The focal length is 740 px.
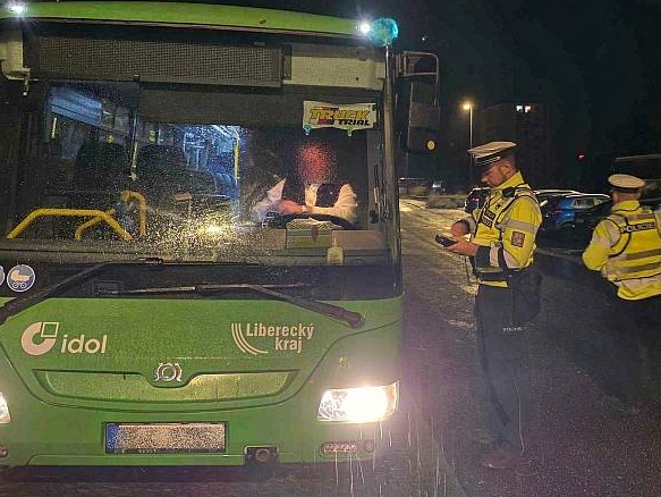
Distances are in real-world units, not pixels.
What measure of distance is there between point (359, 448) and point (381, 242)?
1026mm

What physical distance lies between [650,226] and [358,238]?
255 cm

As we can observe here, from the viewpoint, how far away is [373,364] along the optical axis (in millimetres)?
3476

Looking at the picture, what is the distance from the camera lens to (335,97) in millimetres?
3994

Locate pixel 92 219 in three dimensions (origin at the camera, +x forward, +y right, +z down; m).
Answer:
(3.72, -1.17, -0.14)

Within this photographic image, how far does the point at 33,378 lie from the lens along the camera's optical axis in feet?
11.2

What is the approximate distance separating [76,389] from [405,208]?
155 feet

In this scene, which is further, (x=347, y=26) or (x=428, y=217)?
(x=428, y=217)

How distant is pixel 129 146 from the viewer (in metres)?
3.87

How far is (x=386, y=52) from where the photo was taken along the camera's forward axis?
3.94 meters

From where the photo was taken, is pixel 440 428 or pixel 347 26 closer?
pixel 347 26

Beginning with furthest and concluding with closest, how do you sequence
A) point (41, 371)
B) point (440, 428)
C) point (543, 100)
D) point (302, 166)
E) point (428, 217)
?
1. point (543, 100)
2. point (428, 217)
3. point (440, 428)
4. point (302, 166)
5. point (41, 371)

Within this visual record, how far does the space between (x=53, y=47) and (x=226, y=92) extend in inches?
34.6

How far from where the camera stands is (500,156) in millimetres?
4690

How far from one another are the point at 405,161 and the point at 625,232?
6.82ft

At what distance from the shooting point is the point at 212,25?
12.5 feet

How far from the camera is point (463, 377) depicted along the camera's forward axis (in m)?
6.74

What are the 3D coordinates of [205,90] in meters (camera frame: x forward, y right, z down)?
(3.92, -0.66, -0.84)

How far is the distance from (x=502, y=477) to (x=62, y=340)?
103 inches

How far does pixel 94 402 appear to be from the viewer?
11.2 feet

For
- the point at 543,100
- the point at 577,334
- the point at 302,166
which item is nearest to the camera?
the point at 302,166

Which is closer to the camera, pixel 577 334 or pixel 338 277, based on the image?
pixel 338 277

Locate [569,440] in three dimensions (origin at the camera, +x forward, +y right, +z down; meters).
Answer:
(5.02, 1.63, 1.31)
